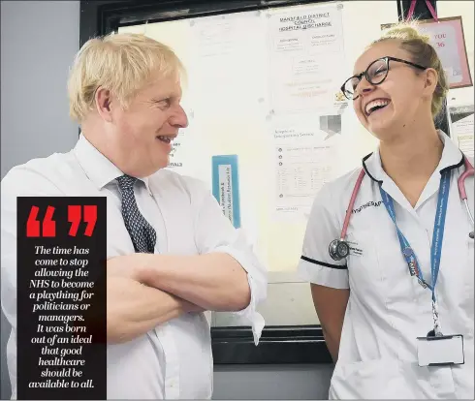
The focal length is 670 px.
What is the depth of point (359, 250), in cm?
140.5
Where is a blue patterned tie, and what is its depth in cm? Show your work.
Position in the image: (136, 218)
Edges: (121, 176), (148, 253)
Size in the image = sqrt((148 - 121)^2 + (253 - 176)^2) = 82 px
Actual size: about 15.7 cm
Depth = focal length * actual size / size in the image = 670 * 15.7 / 82 = 128.3 cm
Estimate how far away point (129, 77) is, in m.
1.329
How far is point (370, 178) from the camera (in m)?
1.475
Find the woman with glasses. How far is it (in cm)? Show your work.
Position in the image: (397, 238)
Edges: (395, 395), (400, 23)
Size in the image = sqrt((400 - 395)^2 + (395 - 23)^2) = 372 px
Actual size: about 77.6 cm
Depth = focal length * actual size / size in the image = 670 * 77.6 / 372 = 139.8 cm
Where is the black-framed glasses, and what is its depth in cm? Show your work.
Position in the image: (372, 75)
Edges: (341, 90), (427, 67)
Size in the image = sqrt((427 - 341)^2 + (90 - 67)^2) = 89 px
Actual size: about 19.0 cm
Depth = focal length * actual size / size in the image = 670 * 19.0 / 89 = 143.0 cm
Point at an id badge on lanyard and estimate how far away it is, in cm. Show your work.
Position in the image: (433, 338)
Edges: (439, 365), (441, 173)
Size in the image = sqrt((441 - 439)^2 + (365 - 173)^2) = 192 px
Actual size: about 37.0 cm
Depth = focal length * actual size / size in the image = 670 * 37.0 / 192 = 129.1 cm
